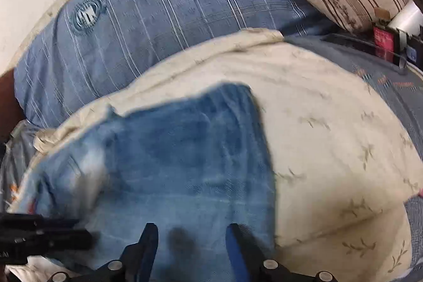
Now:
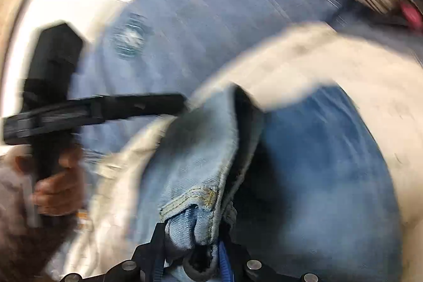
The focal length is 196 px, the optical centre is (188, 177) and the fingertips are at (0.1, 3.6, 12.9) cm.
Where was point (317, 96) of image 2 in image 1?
[213, 95]
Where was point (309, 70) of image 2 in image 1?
[231, 68]
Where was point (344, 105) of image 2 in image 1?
[239, 107]
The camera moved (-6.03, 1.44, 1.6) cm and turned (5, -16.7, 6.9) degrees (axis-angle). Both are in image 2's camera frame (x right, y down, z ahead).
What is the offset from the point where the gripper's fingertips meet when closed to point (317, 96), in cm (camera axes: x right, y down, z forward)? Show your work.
Match in image 1: (213, 95)
Lens distortion: too large to triangulate
Depth by eye ≈ 15.0 cm
Right of the camera ≈ 12.7 cm
Down from the camera ≈ -7.9 cm
Offset = (right, down, depth) - fingertips = (12.7, -7.9, 15.0) - (0.1, 3.6, 12.9) = (12.6, -11.5, 2.1) cm
Between the fingers? no
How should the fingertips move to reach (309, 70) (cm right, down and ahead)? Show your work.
Match in image 1: (231, 68)
Lens distortion: too large to triangulate
Depth by eye ≈ 20.4 cm
Right of the camera ≈ 16.9 cm
Down from the camera ≈ -15.0 cm
Offset = (right, down, depth) - fingertips = (16.9, -15.0, 20.4) - (0.1, 3.6, 12.9) = (16.8, -18.6, 7.5) cm
Between the fingers? no
